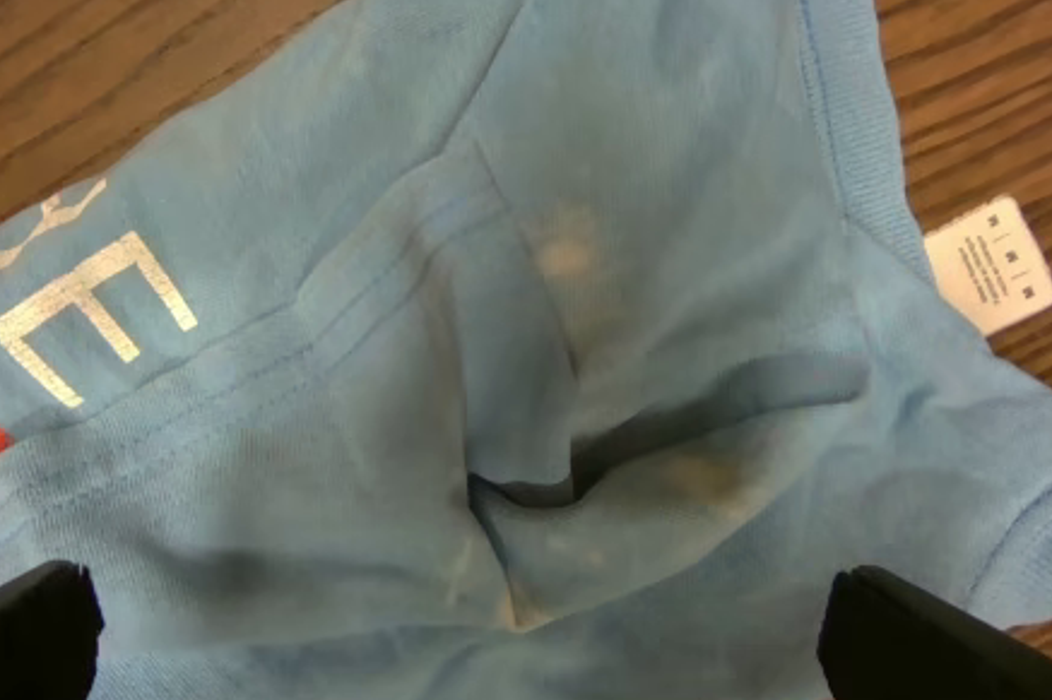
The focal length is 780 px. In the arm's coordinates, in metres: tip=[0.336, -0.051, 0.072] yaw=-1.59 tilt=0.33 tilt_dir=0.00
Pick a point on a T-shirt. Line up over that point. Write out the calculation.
T-shirt: pixel (463, 381)
Where the gripper would land: (462, 462)
Error right in the picture ~ 0.000 m
Error up in the picture ~ 0.016 m
Picture right, in the arm's axes = (cos(yaw), sin(yaw)) = (cos(-1.59), sin(-1.59)) = (-0.019, -1.000)
Picture up, in the arm's axes = (-sin(yaw), cos(yaw)) = (1.000, -0.019)
Move = error right * picture right + error up * picture up = 0.000 * (-0.019, -1.000) + 0.016 * (1.000, -0.019) = (0.016, 0.000) m
Target = tip + move = (0.336, -0.051) + (0.016, 0.000) = (0.352, -0.051) m
Distance to move = sqrt(0.016**2 + 0.000**2) = 0.016 m
Lined up before the move (within 0.02 m)? 0.016 < 0.02, so yes
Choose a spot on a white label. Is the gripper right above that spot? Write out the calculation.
White label: pixel (983, 248)
Where the gripper would land: (462, 462)
Error right in the picture ~ 0.114 m
Error up in the picture ~ 0.042 m
Picture right, in the arm's axes = (cos(yaw), sin(yaw)) = (cos(-1.59), sin(-1.59)) = (-0.019, -1.000)
Picture up, in the arm's axes = (-sin(yaw), cos(yaw)) = (1.000, -0.019)
Move = error right * picture right + error up * picture up = 0.114 * (-0.019, -1.000) + 0.042 * (1.000, -0.019) = (0.040, -0.115) m
Target = tip + move = (0.336, -0.051) + (0.040, -0.115) = (0.376, -0.166) m
Distance to move = sqrt(0.040**2 + (-0.115)**2) = 0.122 m
Lined up (within 0.02 m)? 0.122 >= 0.02, so no
